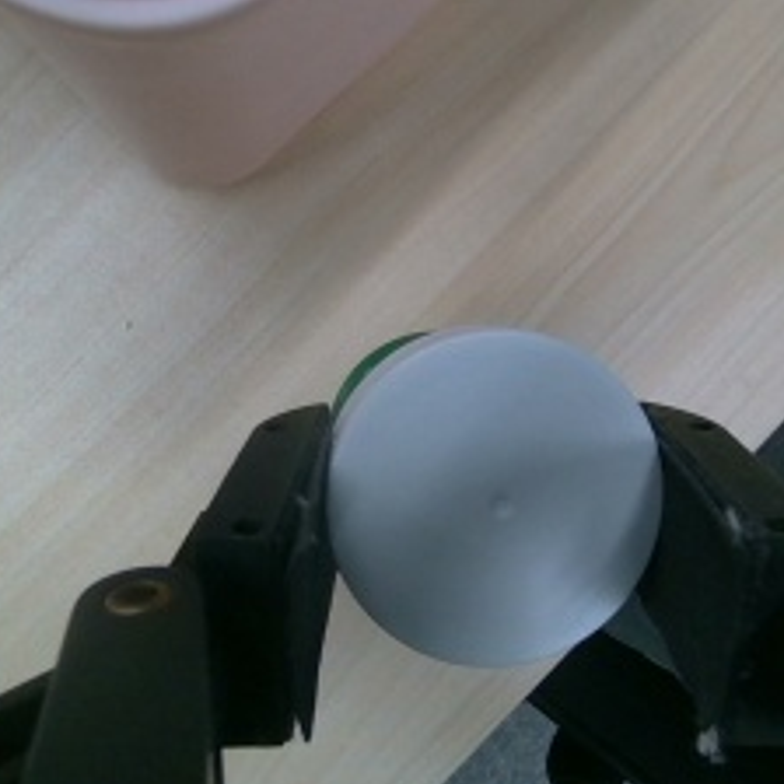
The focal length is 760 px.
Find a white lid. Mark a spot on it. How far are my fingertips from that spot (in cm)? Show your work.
Where the fingertips would meet: pixel (474, 467), depth ≈ 11.4 cm
White lid: pixel (495, 477), depth ≈ 8.9 cm
Forward = object depth − fingertip depth = 8.9 − 11.4 = -2.5 cm
Right of the fingertips ≈ 0.0 cm
Down from the fingertips ≈ 0.0 cm
Distance = √(forward² + right² + down²) = √((-2.5)² + 0.0² + 0.0²) = 2.5 cm
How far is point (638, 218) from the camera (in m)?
0.224
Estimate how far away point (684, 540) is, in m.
0.085
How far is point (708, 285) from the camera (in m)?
0.232
